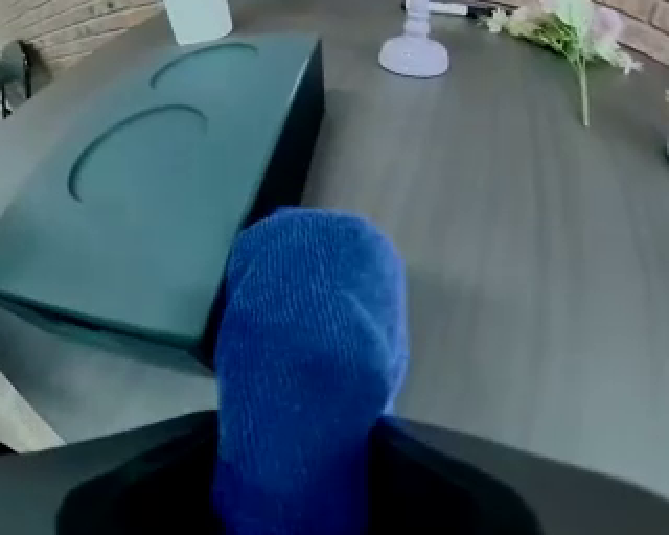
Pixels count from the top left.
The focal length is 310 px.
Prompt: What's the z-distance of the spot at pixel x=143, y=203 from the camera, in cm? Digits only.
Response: 11.4

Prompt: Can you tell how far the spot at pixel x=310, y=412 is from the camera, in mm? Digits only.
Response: 76

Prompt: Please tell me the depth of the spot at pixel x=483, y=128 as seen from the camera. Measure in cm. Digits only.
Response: 24.6

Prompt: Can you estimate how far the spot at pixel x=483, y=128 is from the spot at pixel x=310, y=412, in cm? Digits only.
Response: 26.5

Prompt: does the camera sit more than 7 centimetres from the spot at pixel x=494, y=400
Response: Yes

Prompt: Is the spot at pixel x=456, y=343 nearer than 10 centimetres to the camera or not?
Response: No

